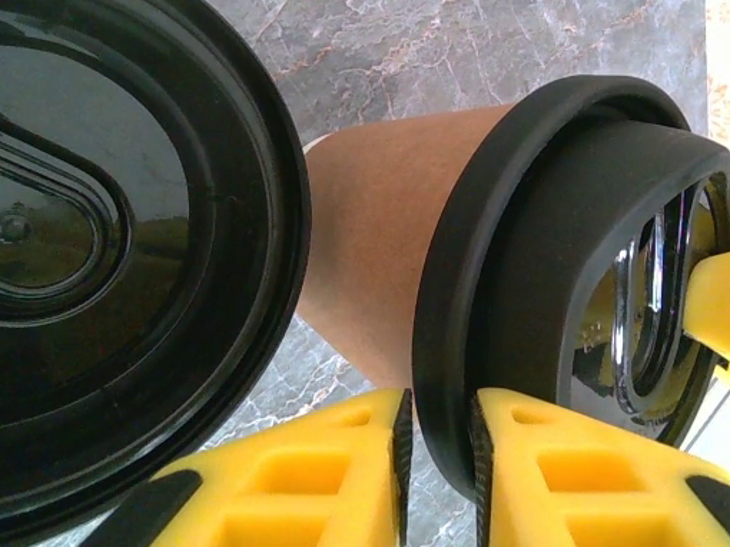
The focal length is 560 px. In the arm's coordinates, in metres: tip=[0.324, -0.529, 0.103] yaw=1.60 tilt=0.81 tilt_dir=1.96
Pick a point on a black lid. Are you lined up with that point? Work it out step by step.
Black lid: pixel (110, 218)
Spot straight below the gripper: (439, 413)
Offset right in the picture ≈ -0.034 m
Offset up in the picture ≈ 0.032 m
Picture right, in the arm's axes = (cos(yaw), sin(yaw)) = (cos(1.60), sin(1.60)) = (-0.029, 1.000)
Picture up, in the arm's axes = (-sin(yaw), cos(yaw)) = (-1.000, -0.029)
Move = offset right × picture right + offset up × picture up = -0.034 × (-0.029, 1.000) + 0.032 × (-1.000, -0.029) = (-0.031, -0.035) m
Goal = tip + move = (0.324, -0.529) + (-0.031, -0.035) = (0.293, -0.564) m
Length of the move = √((-0.031)² + (-0.035)²) = 0.047 m
Lined up (within 0.02 m)? 0.047 ≥ 0.02, so no
